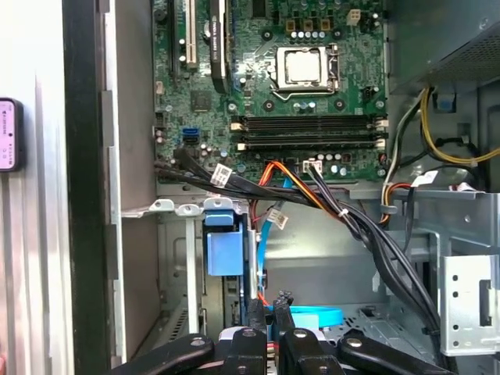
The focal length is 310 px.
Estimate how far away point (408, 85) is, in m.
0.312
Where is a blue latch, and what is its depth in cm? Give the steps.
Location: (224, 245)
Opposite edges: (225, 232), (225, 275)
Size in the image = 275 - 232 = 43 px
True size ≈ 2.6 cm
Depth = focal length · true size / size in the image = 310 · 2.6 / 43 = 18.7 cm
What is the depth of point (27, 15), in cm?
33.7
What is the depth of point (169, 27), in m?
0.322
